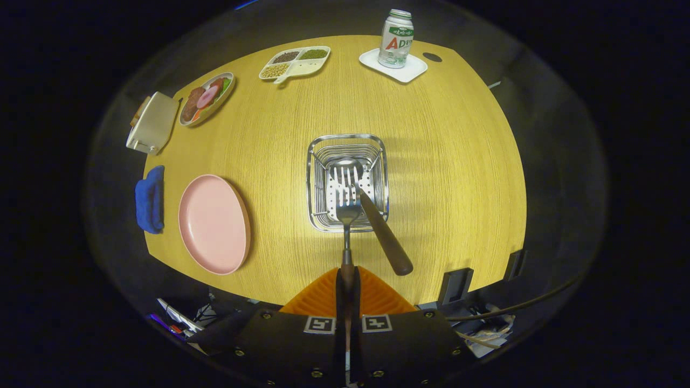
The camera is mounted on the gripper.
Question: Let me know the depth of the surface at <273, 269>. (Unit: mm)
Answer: Measured from the camera, the surface at <273, 269> is 268 mm away.

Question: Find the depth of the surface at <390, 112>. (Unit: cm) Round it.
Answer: The surface at <390, 112> is at a depth of 27 cm.

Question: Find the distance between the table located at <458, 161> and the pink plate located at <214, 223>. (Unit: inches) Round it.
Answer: Measured point to point, the table located at <458, 161> and the pink plate located at <214, 223> are 19 in apart.

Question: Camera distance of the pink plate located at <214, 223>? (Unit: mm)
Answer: The pink plate located at <214, 223> sits 271 mm from the camera.

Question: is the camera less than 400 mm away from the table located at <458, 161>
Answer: Yes.

